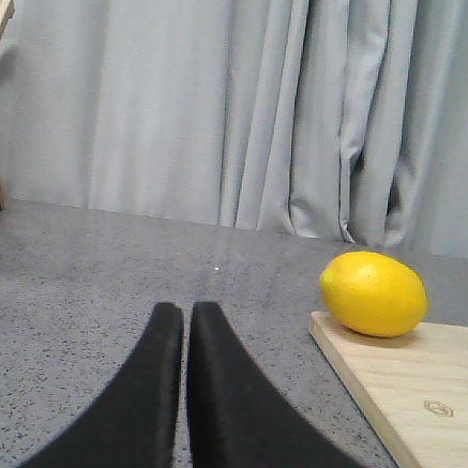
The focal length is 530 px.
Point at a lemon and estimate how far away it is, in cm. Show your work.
Pixel: (372, 291)
Edges: (355, 330), (391, 258)
Size in the image = √((391 - 355)² + (330 - 258)²) = 80 px
Real size ≈ 6.2 cm
Distance from the camera = focal length × real size / size in the image = 530 × 6.2 / 80 = 41.1 cm
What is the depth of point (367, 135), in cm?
76.3
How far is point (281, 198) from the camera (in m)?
0.779
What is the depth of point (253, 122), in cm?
75.6
